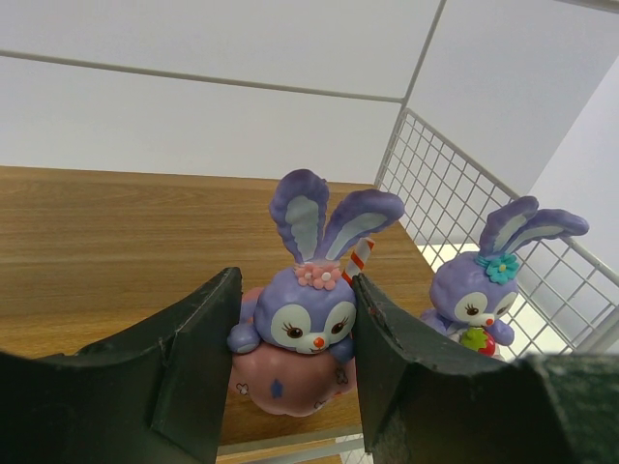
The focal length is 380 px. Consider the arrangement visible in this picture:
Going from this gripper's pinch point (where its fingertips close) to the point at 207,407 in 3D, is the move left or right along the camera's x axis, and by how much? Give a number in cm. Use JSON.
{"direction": "left", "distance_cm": 2.2}

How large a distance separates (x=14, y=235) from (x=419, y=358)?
0.212 metres

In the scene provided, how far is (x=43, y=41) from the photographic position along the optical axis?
0.227m

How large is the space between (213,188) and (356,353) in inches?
7.06

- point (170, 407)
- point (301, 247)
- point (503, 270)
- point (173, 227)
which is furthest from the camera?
point (173, 227)

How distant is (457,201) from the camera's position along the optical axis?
676 mm

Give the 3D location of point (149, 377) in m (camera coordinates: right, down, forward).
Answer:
(-0.027, 0.024, 0.065)

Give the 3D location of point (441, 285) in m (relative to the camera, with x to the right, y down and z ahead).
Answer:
(0.056, 0.021, 0.160)

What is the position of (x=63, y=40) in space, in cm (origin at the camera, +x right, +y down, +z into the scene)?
(-14.9, -11.9, 22.9)

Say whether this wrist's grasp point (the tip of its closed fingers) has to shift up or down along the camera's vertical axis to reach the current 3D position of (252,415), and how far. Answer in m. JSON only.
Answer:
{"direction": "down", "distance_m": 0.051}

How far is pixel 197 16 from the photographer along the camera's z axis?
232mm

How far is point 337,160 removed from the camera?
0.298 m

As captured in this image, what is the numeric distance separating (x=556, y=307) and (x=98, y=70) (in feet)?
2.463

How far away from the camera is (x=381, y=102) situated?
27.4 centimetres

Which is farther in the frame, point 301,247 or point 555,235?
point 555,235

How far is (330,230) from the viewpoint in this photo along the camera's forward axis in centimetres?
10.1

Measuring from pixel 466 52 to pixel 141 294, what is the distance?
0.501 meters

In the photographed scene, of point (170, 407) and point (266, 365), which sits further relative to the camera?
point (266, 365)

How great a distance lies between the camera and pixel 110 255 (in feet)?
0.640

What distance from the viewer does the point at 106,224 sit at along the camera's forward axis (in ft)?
0.701

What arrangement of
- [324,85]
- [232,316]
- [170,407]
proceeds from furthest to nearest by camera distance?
1. [324,85]
2. [232,316]
3. [170,407]

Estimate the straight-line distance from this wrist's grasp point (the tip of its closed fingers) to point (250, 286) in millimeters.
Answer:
55

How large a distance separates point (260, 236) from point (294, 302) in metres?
0.135

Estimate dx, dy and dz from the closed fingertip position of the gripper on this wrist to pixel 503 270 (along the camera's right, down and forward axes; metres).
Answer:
(0.083, -0.004, 0.001)

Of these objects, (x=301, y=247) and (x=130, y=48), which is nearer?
(x=301, y=247)

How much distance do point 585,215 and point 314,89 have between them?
586 mm

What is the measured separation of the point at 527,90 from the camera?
1.843 ft
